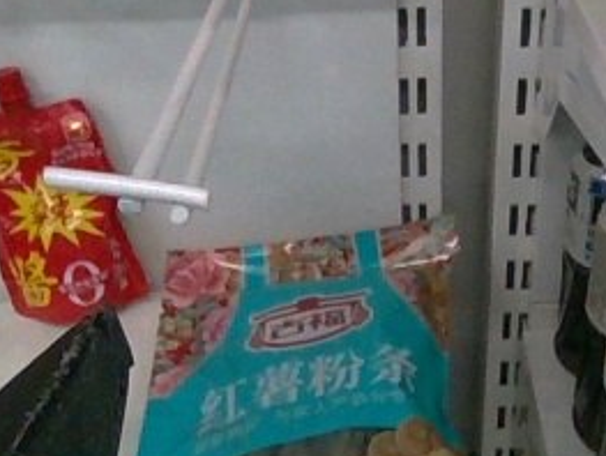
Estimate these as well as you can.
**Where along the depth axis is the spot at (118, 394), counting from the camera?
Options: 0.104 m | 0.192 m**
0.104 m

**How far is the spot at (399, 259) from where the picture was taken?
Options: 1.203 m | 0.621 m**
0.621 m

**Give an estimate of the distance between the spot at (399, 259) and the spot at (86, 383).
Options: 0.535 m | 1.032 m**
0.535 m

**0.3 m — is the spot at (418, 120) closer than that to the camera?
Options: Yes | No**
No

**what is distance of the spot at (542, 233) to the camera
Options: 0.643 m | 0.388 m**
0.643 m

